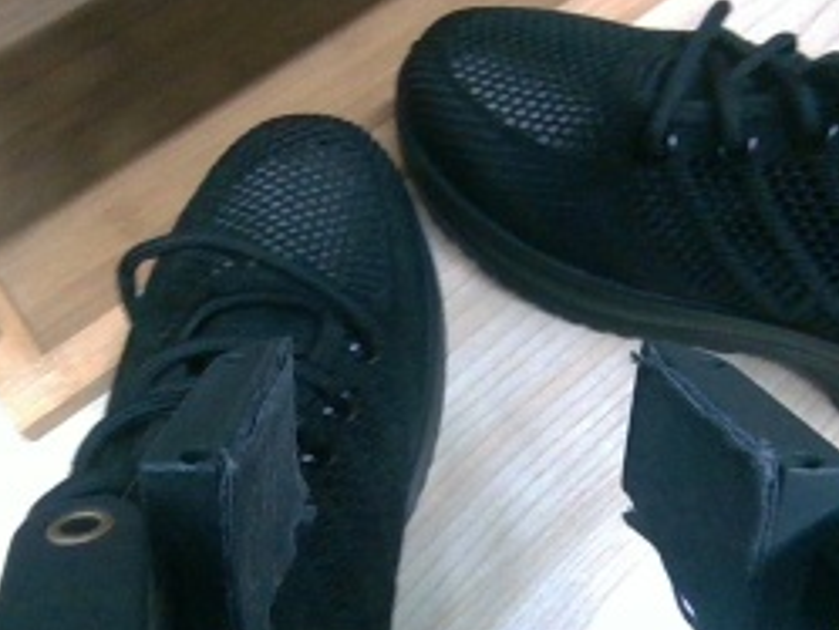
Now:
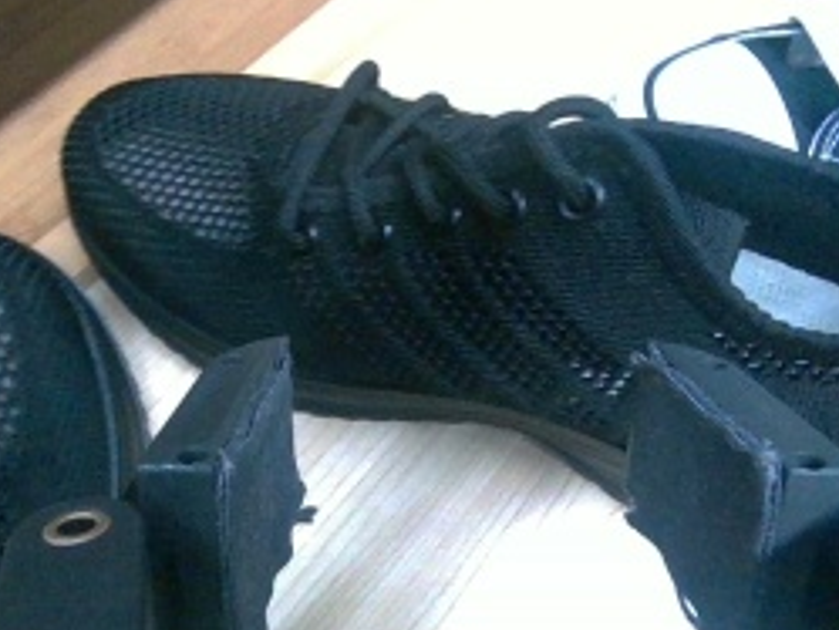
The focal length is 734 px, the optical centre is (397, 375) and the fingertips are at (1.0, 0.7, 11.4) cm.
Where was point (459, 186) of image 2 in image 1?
out of view
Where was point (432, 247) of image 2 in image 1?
[797, 159]
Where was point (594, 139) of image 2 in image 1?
out of view
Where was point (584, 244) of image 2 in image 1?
out of view
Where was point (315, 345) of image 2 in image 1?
[637, 251]
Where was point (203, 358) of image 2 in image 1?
[495, 259]
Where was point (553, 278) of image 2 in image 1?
out of view
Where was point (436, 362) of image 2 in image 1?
[772, 282]
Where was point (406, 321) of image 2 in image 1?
[746, 231]
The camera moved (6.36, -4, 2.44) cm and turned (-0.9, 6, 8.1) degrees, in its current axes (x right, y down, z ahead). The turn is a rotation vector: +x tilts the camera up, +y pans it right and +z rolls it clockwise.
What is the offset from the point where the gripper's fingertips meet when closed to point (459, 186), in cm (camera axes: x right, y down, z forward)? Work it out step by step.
Match in image 1: out of view, so can't triangulate
Estimated depth: about 15.3 cm
Right of the camera = (x - centre x) * depth / focal length = (459 - 397) * 15.3 / 734 = 1.3 cm
Down from the camera = (y - centre y) * depth / focal length = (186 - 375) * 15.3 / 734 = -3.9 cm
Offset = (right, down, depth) - fingertips = (1.3, -3.9, 15.3) - (1.0, 0.7, 11.4) = (0.3, -4.6, 3.9) cm
Would the fingertips close on that exact spot? no
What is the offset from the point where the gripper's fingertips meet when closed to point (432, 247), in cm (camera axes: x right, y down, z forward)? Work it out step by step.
Match in image 1: (797, 159)
Lens distortion: small
With the camera's turn undone = (797, 159) rotated by (0.9, -6, -8.1) degrees = (671, 110)
Parallax in x = 671 - 432 = 239 px
Pixels from centre = 671 - 397 = 274 px
Depth = (focal length * move right - pixels from centre * move ahead) / parallax = (734 * 6.36 - 274 * 2.44) / 239 = (4668.24 - 668.56) / 239 = 3999.68 / 239 = 16.7 cm
Right of the camera = (x - centre x) * depth / focal length = (432 - 397) * 16.7 / 734 = 0.8 cm
Down from the camera = (y - centre y) * depth / focal length = (247 - 375) * 16.7 / 734 = -2.9 cm
Offset = (right, down, depth) - fingertips = (0.8, -2.9, 16.7) - (1.0, 0.7, 11.4) = (-0.2, -3.6, 5.3) cm
Would the fingertips close on that exact spot? no
